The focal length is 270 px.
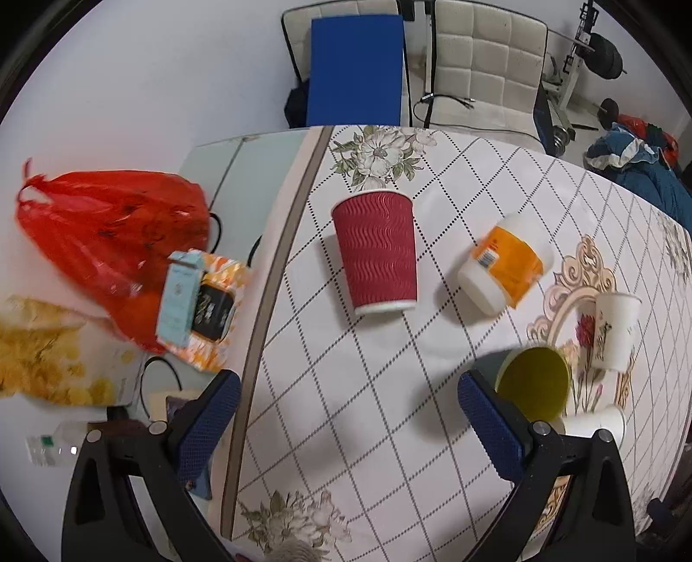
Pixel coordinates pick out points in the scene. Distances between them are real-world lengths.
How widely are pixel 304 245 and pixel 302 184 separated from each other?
96mm

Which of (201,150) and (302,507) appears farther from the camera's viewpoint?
(201,150)

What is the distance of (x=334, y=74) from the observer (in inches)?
23.75

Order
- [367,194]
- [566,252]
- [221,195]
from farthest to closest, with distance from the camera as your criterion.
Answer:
[221,195], [566,252], [367,194]

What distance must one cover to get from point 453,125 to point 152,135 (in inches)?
32.76

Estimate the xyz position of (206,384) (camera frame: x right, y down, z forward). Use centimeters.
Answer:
(-18.8, 12.1, 30.3)

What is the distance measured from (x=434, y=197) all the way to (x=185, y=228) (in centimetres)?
32.6

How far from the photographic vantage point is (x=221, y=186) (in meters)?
0.382

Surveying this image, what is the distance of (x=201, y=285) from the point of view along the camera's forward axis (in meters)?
0.270

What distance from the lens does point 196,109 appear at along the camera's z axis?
0.419 m

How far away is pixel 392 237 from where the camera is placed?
230 millimetres

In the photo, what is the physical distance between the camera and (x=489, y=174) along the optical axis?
0.989 ft

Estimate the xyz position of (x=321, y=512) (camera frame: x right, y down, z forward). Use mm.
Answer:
(-31, 263, 236)

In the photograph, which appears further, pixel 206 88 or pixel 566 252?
pixel 206 88

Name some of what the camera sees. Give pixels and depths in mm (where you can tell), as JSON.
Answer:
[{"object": "orange-and-white cup", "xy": [506, 264], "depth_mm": 208}, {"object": "yellow snack bag", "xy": [43, 350]}, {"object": "red ribbed cup", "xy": [376, 253], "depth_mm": 230}, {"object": "red plastic bag", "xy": [108, 234]}]

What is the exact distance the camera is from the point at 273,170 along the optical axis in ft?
1.204

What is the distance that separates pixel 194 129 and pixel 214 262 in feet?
1.374

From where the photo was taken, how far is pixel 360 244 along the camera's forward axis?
23.5cm
